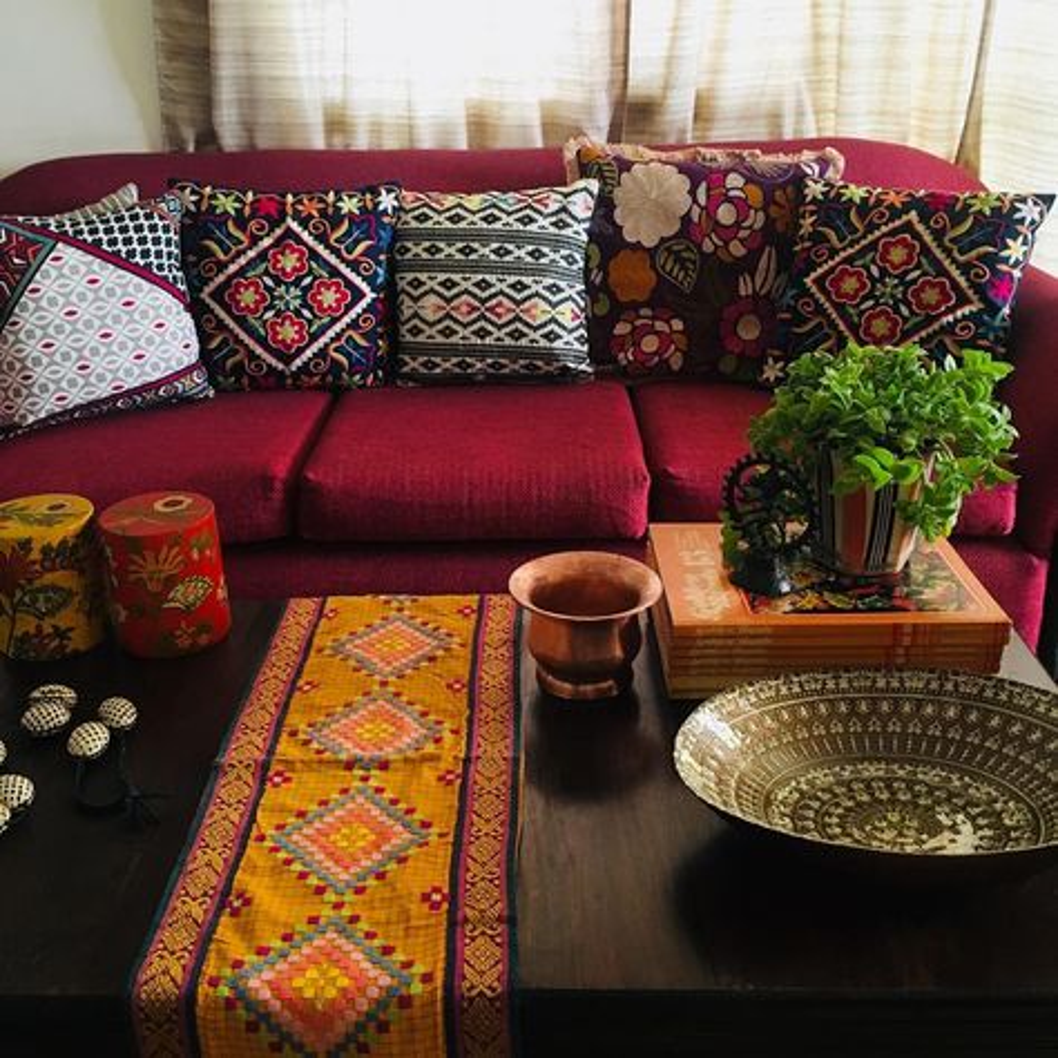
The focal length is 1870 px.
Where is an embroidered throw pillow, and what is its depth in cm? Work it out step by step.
Position in the image: (693, 260)
Opposite edges: (628, 373), (751, 152)
Size in the image = sqrt((751 - 628)^2 + (373 - 152)^2) = 253 px
Real size ≈ 43.4 cm
Distance from the camera = focal length * real size / size in the image = 1870 * 43.4 / 253 = 320.8 cm
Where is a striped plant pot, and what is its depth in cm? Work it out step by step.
Position in the image: (860, 523)
Opposite edges: (815, 465), (898, 572)
Size in the image = sqrt((898 - 815)^2 + (572 - 465)^2) = 135 px
Real size ≈ 16.4 cm
Distance from the camera = focal length * real size / size in the image = 1870 * 16.4 / 135 = 227.2 cm
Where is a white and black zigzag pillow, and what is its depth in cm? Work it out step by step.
Position in the image: (494, 284)
Opposite edges: (398, 378), (597, 184)
Size in the image = sqrt((597 - 398)^2 + (378 - 184)^2) = 278 px
Real size ≈ 47.0 cm
Distance from the camera = focal length * real size / size in the image = 1870 * 47.0 / 278 = 316.2 cm
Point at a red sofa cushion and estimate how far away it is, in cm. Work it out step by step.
Position in the image: (722, 438)
Opposite edges: (641, 429), (1012, 518)
Size in the image = sqrt((1012 - 641)^2 + (518 - 429)^2) = 382 px
Real size ≈ 60.0 cm
Distance from the camera = focal length * real size / size in the image = 1870 * 60.0 / 382 = 293.7 cm
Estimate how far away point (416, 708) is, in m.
2.238
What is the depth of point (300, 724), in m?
2.222
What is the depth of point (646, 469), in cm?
288.0
